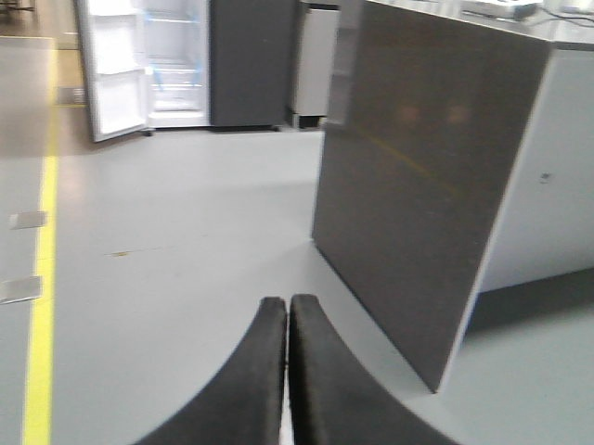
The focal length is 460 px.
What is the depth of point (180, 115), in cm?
281.8
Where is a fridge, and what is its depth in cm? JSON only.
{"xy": [165, 59], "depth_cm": 303.9}
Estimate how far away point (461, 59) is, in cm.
102.2
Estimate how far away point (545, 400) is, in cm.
123.5
